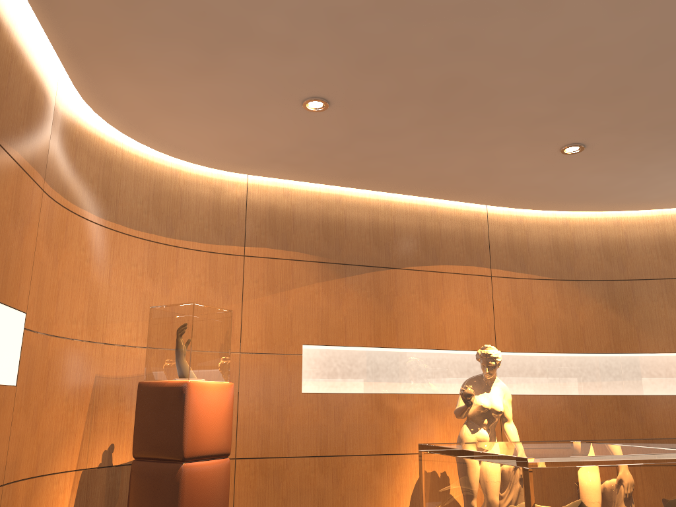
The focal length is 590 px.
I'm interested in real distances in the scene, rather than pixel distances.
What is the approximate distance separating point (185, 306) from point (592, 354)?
162 inches

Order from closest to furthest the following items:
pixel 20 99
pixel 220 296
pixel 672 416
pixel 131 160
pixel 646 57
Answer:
pixel 20 99 → pixel 646 57 → pixel 131 160 → pixel 220 296 → pixel 672 416

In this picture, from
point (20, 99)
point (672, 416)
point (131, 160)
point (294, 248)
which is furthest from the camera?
point (672, 416)

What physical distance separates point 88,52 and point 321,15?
139cm

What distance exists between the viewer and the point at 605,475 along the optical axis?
59.9 inches

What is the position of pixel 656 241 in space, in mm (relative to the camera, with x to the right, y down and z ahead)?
(3298, -120, 6062)

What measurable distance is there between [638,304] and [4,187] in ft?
18.6

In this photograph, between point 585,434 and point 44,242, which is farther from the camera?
point 585,434

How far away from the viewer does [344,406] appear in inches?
199

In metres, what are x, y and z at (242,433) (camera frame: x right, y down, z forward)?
(-0.77, 1.45, 4.72)

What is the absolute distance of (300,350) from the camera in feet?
16.5

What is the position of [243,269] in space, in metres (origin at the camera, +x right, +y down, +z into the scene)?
(-0.81, 0.13, 5.05)

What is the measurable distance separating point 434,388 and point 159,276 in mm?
2637

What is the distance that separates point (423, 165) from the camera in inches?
195

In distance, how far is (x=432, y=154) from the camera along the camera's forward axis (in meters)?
4.74

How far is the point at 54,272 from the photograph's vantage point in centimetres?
370

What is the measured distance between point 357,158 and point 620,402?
3.55 meters

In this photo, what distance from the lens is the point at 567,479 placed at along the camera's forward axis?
1481 millimetres

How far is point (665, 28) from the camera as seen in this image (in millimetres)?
3144

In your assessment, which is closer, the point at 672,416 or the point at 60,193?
the point at 60,193

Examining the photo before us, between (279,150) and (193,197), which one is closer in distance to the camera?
(279,150)

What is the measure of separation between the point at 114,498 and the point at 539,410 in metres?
3.84

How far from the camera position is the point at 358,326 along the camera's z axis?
17.3ft
